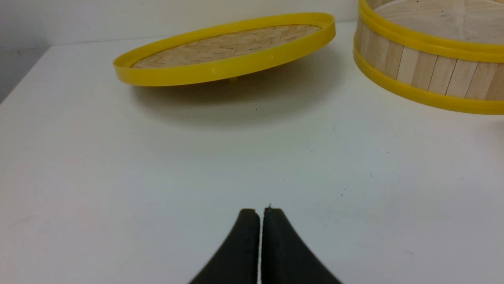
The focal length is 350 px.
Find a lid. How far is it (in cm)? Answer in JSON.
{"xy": [225, 51], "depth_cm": 44.0}
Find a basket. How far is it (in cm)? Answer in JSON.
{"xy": [421, 75], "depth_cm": 34.1}
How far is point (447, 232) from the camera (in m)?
0.238
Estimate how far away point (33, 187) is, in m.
0.283
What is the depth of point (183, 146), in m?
0.314
